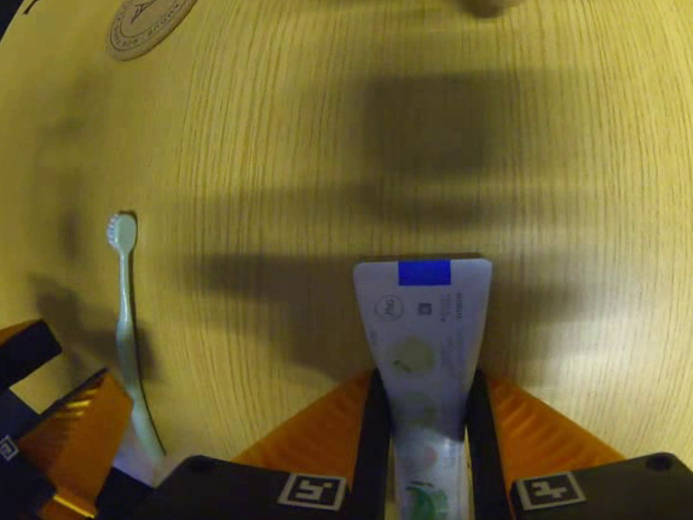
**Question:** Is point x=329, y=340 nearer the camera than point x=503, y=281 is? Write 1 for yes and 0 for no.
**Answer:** 0

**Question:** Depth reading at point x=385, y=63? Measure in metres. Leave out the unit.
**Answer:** 0.136

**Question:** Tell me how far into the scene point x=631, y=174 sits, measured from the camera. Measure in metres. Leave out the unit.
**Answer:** 0.107

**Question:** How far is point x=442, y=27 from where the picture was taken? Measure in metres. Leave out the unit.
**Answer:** 0.126

